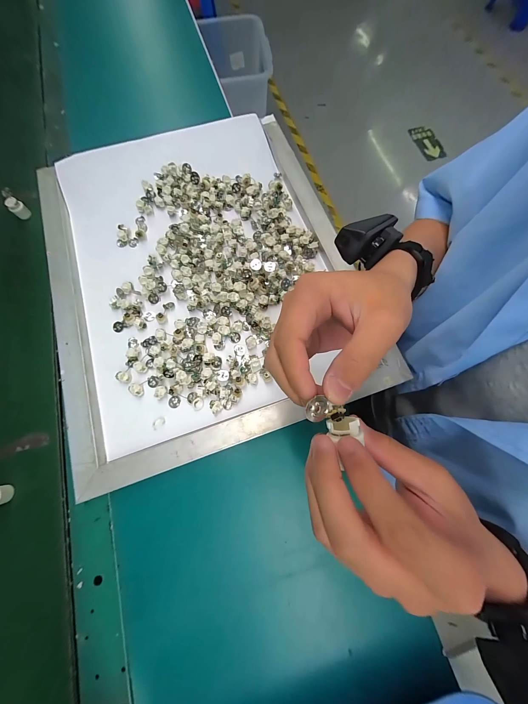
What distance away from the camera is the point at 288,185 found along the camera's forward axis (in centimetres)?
41.3

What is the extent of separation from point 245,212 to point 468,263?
0.309 meters

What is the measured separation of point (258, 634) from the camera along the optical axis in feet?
0.960

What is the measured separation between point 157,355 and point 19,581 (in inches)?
11.24

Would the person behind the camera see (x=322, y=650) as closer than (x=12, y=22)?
Yes

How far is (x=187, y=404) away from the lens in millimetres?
322

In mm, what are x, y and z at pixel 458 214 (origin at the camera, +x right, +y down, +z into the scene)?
(191, -135, 245)

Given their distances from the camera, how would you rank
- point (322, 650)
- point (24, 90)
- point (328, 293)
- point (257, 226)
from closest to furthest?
point (328, 293) < point (322, 650) < point (257, 226) < point (24, 90)

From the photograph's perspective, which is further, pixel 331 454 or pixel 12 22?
pixel 12 22

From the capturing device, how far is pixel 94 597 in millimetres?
264

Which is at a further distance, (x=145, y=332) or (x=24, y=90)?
(x=24, y=90)

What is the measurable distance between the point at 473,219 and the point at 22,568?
1.938ft

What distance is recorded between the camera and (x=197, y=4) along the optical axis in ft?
4.968

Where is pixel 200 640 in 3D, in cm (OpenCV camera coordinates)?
(-7.1, 32.5, 28.2)

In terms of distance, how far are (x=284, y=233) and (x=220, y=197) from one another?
12.8 centimetres

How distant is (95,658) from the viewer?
0.250 metres

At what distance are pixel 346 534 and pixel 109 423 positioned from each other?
11.57 inches

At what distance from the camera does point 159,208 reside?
1.349 feet

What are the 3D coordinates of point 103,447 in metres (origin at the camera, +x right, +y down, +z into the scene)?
(-0.187, 0.112, 0.292)

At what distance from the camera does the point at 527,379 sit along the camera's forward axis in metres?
0.191

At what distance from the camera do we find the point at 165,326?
1.163ft

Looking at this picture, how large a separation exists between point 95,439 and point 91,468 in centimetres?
3.1

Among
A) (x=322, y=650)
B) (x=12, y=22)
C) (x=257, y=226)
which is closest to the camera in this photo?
(x=322, y=650)
